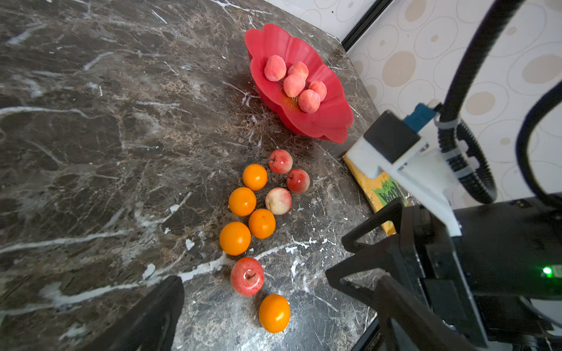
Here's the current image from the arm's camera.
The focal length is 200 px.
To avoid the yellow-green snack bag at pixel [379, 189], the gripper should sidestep left.
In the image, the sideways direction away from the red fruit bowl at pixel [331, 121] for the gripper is left.
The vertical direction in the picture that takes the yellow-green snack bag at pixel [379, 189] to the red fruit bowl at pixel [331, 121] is up.
